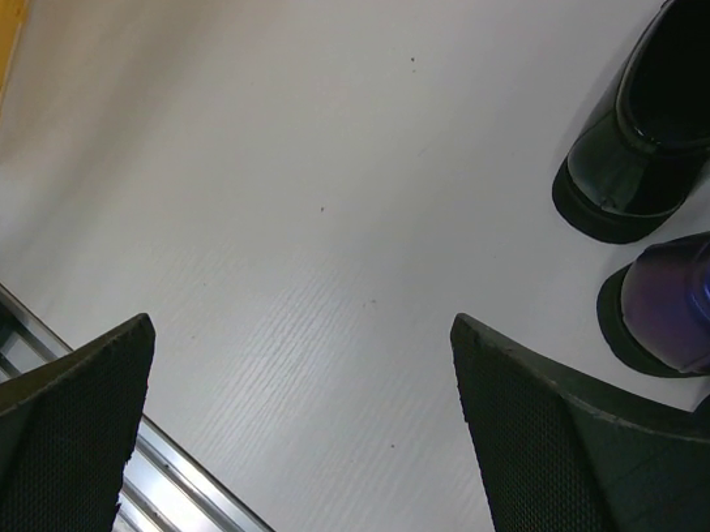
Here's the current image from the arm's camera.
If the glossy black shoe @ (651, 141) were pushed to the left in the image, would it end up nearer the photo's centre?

yes

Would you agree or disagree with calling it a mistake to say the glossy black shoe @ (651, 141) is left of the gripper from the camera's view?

agree

